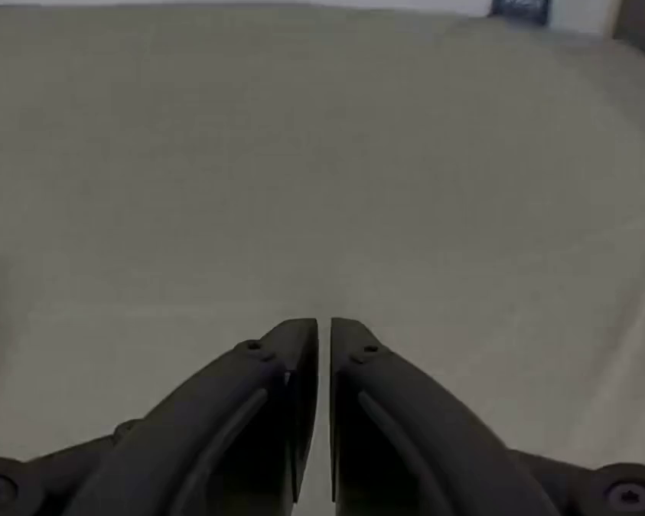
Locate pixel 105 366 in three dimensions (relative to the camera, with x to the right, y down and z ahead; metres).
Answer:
(-0.144, 0.081, 0.273)

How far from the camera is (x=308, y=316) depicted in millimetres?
320

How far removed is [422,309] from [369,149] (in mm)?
209

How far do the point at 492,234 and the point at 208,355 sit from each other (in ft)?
0.865

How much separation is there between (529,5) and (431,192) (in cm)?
88.6

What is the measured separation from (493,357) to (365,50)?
0.559 metres

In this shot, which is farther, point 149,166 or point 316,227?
point 149,166

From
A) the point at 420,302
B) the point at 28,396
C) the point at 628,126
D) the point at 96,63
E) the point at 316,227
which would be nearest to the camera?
the point at 28,396

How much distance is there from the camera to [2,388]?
0.244 m

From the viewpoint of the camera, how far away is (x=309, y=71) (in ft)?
1.941

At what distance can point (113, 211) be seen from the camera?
369 millimetres

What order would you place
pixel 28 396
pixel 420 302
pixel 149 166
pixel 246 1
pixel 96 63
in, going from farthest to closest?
pixel 246 1 > pixel 96 63 > pixel 149 166 > pixel 420 302 > pixel 28 396

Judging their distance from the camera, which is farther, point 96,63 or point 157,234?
point 96,63

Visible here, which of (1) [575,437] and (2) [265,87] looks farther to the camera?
(2) [265,87]

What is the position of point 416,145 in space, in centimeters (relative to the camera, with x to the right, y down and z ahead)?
(10.8, -12.5, 47.4)

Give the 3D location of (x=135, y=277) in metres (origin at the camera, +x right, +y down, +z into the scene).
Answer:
(-0.145, 0.021, 0.325)

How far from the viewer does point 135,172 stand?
407 millimetres

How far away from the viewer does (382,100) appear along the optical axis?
0.544 m

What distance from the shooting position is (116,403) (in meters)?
0.257

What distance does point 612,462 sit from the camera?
0.243 m

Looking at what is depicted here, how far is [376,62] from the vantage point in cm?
63.5

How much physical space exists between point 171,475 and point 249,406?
2.1 centimetres

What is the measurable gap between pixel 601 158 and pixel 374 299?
37.2cm
